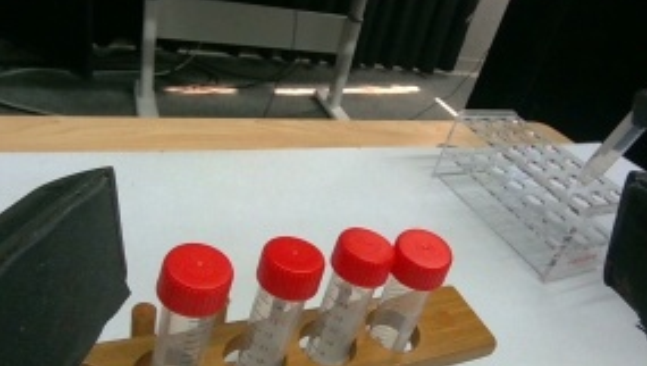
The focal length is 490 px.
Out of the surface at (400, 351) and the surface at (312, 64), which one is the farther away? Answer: That would be the surface at (312, 64).
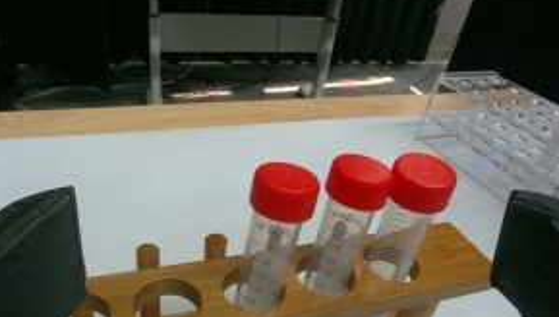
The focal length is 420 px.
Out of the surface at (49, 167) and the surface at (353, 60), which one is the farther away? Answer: That would be the surface at (353, 60).
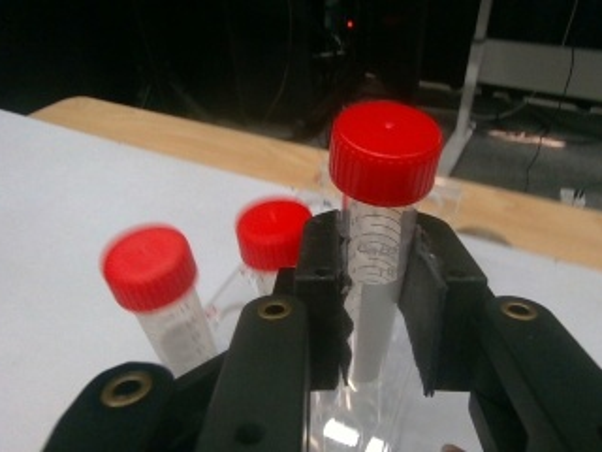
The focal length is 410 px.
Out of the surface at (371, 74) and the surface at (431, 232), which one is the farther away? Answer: That would be the surface at (371, 74).
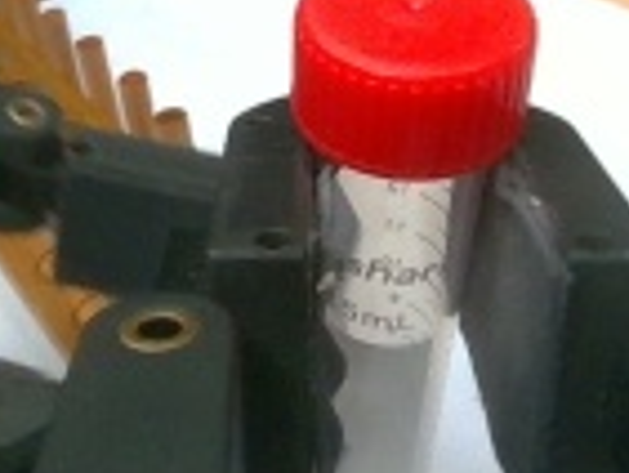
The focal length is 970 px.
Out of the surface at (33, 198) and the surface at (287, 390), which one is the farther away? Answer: That would be the surface at (33, 198).
